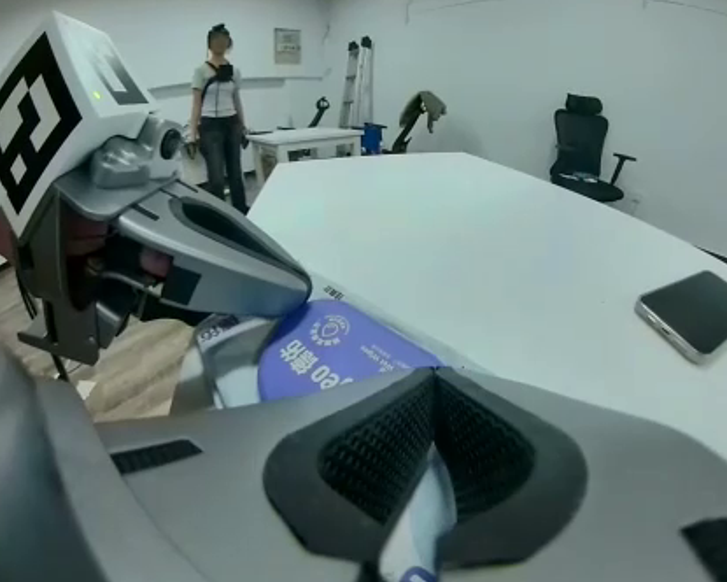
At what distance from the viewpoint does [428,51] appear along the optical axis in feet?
6.966

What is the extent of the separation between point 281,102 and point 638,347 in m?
4.500

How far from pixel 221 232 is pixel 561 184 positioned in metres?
2.266

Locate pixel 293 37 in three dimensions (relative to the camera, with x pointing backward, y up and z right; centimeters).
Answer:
(-281.4, 348.7, -127.1)

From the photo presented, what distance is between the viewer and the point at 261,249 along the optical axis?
5.65 inches

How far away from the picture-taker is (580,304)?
0.564ft

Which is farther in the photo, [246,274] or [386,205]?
[386,205]

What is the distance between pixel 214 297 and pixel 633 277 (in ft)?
1.119

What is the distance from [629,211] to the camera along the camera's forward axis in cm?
150.0

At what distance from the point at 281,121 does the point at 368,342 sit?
4400 millimetres

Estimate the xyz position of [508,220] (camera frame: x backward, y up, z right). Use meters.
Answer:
(-0.310, 0.092, 0.194)

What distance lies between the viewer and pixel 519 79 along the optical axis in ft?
5.368

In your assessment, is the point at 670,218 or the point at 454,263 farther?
the point at 670,218

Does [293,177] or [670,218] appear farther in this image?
[670,218]

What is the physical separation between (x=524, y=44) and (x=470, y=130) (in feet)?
3.427

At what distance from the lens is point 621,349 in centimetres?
13.2

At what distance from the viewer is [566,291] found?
0.613 ft

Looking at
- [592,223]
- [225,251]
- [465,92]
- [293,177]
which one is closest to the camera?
[225,251]

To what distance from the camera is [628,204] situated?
148.2 cm

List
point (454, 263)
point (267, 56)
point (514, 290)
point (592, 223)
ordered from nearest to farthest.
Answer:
1. point (514, 290)
2. point (454, 263)
3. point (592, 223)
4. point (267, 56)

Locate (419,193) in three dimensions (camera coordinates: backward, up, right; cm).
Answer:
(-40.9, 16.0, 8.9)

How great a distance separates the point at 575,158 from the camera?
152.5 cm

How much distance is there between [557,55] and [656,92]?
36.30 inches
